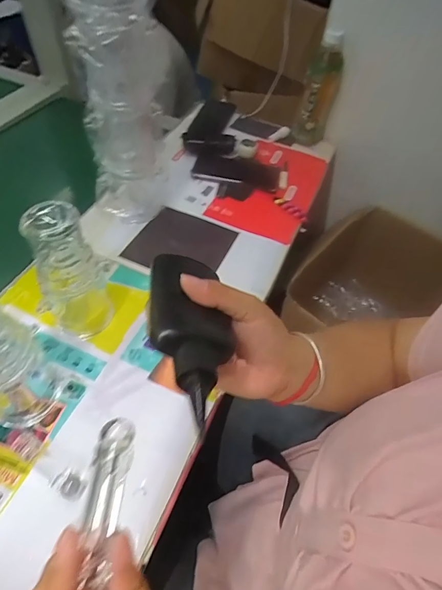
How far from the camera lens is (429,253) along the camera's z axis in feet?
3.08

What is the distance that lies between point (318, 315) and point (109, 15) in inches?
33.12

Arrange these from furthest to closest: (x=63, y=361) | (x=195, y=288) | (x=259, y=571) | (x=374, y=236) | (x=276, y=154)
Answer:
(x=374, y=236) > (x=276, y=154) > (x=63, y=361) > (x=259, y=571) > (x=195, y=288)

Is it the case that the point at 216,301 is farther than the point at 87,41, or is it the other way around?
the point at 87,41

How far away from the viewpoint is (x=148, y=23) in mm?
397

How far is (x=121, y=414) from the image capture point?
41.4cm

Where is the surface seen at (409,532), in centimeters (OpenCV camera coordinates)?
(11.6, 14.6, 22.4)

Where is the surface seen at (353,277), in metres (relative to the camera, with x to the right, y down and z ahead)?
(0.377, -0.049, 1.036)

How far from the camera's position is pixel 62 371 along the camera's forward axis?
44.5 centimetres

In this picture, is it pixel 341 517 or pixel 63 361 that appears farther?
pixel 63 361

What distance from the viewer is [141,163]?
1.711ft

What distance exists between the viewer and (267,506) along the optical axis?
42.3cm

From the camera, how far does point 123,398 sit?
425mm

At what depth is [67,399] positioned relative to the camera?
1.402ft

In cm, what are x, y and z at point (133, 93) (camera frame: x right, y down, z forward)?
(-10.7, -24.5, 44.2)

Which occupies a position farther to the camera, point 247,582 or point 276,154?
point 276,154

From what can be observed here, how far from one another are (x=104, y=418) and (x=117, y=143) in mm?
353

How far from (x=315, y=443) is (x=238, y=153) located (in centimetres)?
56.0

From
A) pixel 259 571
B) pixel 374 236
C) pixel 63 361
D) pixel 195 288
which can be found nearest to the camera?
pixel 195 288

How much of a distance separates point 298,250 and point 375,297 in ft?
0.91

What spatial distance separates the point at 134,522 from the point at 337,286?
843 mm

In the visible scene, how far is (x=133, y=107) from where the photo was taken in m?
0.46

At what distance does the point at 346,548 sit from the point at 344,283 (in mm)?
877
